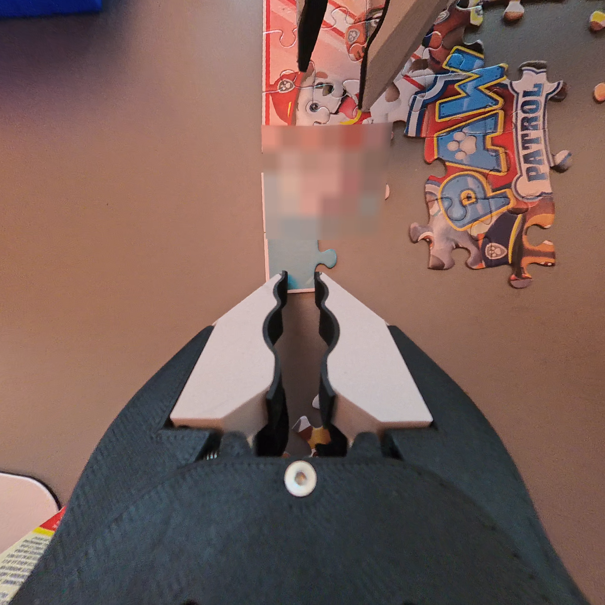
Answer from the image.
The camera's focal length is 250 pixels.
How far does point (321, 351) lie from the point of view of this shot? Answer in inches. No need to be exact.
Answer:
6
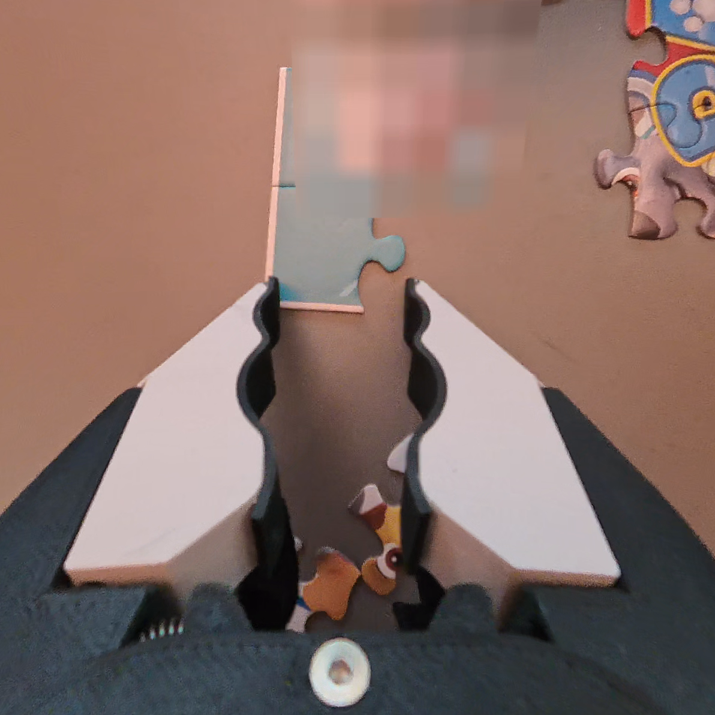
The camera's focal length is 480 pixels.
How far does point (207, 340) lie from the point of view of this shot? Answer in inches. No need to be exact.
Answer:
4
